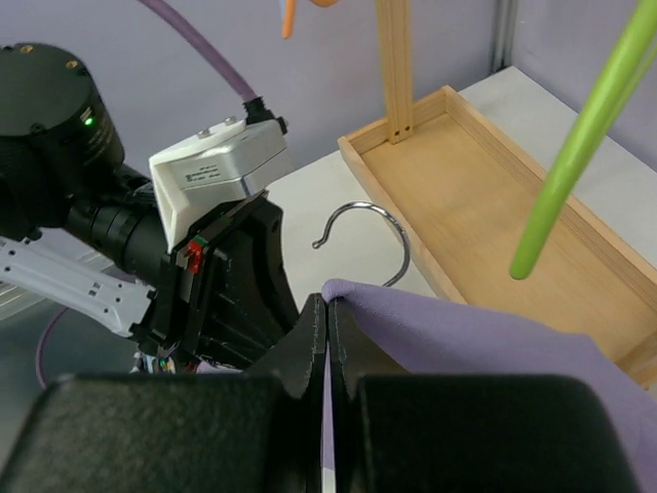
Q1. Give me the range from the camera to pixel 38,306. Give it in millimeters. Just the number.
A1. 783

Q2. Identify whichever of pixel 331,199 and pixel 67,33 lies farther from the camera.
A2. pixel 331,199

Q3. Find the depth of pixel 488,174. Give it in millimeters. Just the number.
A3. 686

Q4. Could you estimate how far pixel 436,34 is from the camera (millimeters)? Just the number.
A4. 750

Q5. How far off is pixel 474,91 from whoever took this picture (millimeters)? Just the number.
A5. 806

